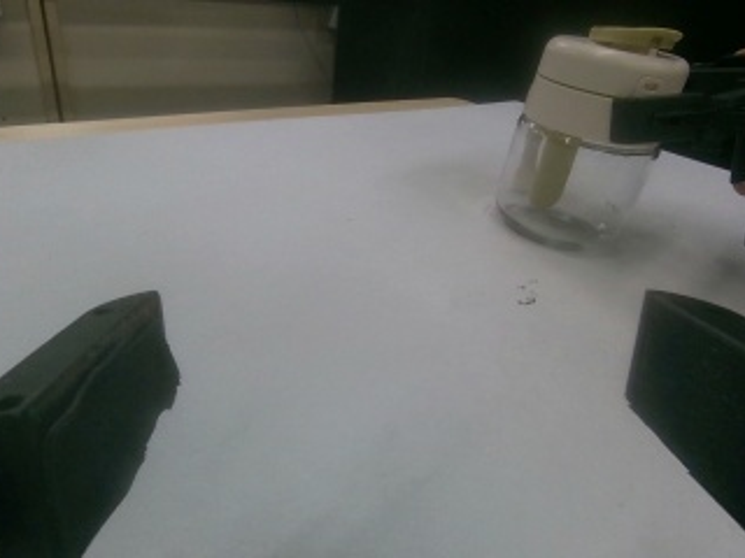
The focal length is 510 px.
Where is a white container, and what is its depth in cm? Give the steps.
Position in the image: (573, 175)
Edges: (547, 245), (628, 29)
Apparent size = √((628 - 547)² + (245 - 29)²) = 231 px
Physical size ≈ 12.7 cm
Distance from the camera = focal length × physical size / apparent size = 510 × 12.7 / 231 = 28.0 cm
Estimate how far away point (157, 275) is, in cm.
23.8
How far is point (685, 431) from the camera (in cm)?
7.9
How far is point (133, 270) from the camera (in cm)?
23.8
